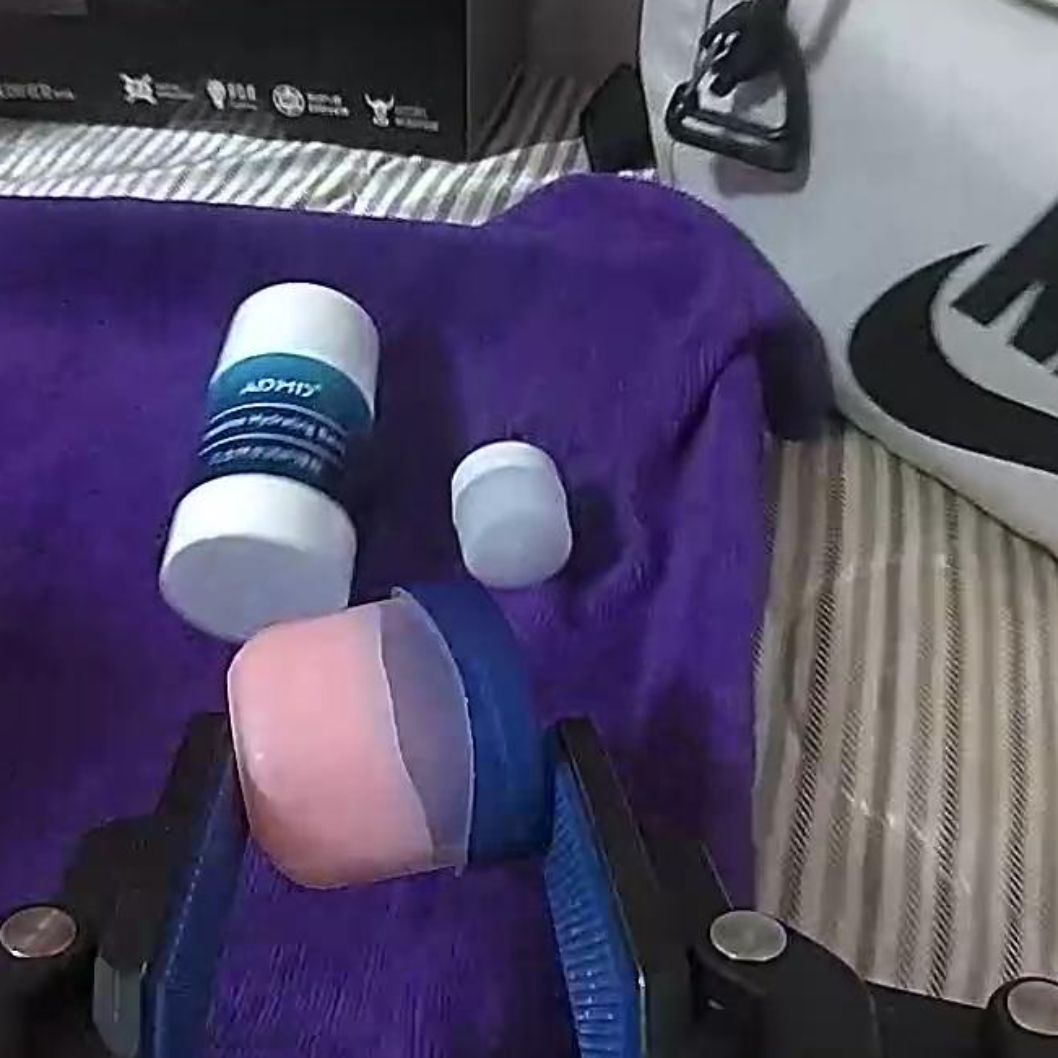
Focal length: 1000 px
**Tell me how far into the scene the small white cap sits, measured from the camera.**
19.4 cm from the camera.

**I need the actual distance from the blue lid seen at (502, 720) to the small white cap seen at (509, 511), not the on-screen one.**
Roughly 8.6 cm in a straight line.

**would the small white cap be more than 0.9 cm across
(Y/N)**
Y

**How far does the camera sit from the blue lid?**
About 11.1 cm from the camera.

